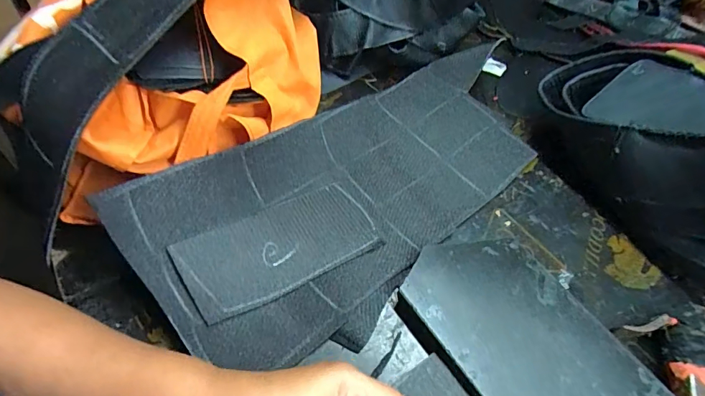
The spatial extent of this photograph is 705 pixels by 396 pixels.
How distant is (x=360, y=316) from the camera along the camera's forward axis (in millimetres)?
370

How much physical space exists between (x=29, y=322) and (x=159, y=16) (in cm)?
23.3

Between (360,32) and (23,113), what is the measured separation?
359 millimetres

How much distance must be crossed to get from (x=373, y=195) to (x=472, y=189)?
11.0 cm

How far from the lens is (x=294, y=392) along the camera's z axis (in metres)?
0.245

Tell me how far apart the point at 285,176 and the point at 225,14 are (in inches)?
6.09

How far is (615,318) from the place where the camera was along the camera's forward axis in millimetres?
389

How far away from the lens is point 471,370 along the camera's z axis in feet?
1.098

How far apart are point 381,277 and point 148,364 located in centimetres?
20.7

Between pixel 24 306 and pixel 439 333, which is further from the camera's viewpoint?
pixel 439 333

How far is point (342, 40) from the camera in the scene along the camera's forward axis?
0.532m

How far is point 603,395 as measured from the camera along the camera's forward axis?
328 mm

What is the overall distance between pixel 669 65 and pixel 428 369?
39.6cm

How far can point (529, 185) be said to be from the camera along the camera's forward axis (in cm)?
47.7

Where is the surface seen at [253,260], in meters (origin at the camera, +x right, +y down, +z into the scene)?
(-0.089, 0.056, 0.377)

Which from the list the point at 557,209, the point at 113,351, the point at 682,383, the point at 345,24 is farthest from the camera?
the point at 345,24

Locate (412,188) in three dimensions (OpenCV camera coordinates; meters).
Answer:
(0.066, -0.011, 0.457)

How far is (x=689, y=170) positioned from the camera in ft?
1.210

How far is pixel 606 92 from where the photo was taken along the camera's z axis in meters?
0.443

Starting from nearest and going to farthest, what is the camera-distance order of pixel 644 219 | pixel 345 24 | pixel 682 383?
1. pixel 682 383
2. pixel 644 219
3. pixel 345 24

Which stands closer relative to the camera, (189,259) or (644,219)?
(189,259)

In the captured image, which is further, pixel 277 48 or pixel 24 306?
pixel 277 48

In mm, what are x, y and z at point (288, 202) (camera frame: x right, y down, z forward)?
(-64, 5, 419)
